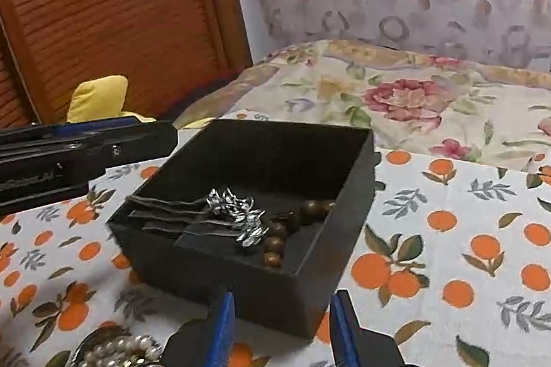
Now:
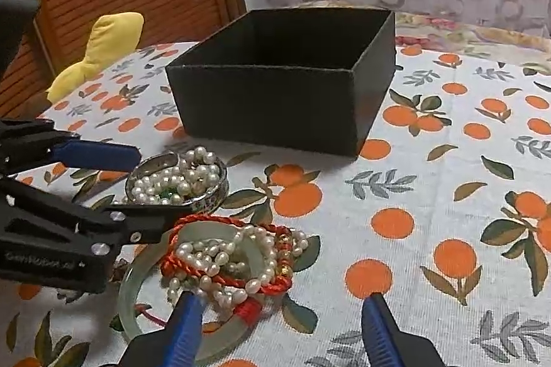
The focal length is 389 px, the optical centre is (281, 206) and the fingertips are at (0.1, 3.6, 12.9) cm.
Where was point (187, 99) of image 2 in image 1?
[137, 253]
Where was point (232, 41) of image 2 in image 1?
[191, 161]
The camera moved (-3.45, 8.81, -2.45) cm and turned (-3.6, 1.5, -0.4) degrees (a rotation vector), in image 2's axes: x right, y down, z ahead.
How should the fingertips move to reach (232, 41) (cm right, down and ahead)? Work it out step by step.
Match in image 1: (191, 161)
Lens distortion: too large to triangulate
Depth: about 29.7 cm
Right of the camera: about -4.0 cm
Down from the camera: about -13.6 cm
From the fingertips = (right, down, depth) - fingertips = (-4.0, -13.6, 29.7) - (0.1, 3.6, 12.9) = (-4.1, -17.2, 16.8) cm
Between the fingers? no
